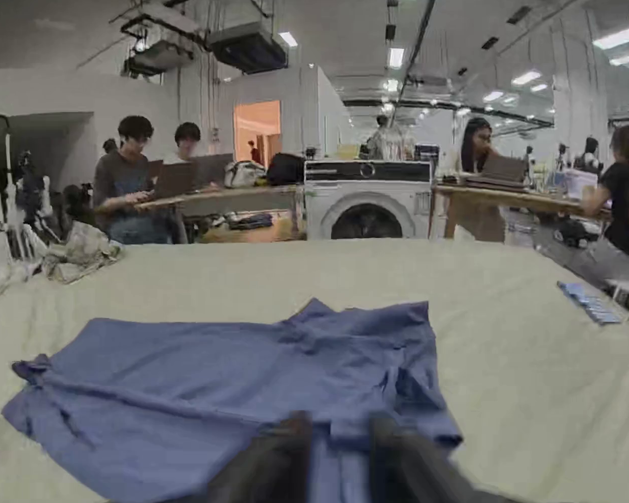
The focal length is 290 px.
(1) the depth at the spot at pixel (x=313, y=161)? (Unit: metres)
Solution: 1.319
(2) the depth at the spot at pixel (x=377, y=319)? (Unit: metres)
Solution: 0.373
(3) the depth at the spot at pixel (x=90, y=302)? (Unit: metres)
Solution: 0.580
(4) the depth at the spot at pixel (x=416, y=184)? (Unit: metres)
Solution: 1.235
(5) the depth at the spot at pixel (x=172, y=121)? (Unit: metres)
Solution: 5.545
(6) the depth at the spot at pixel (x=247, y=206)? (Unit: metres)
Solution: 1.486
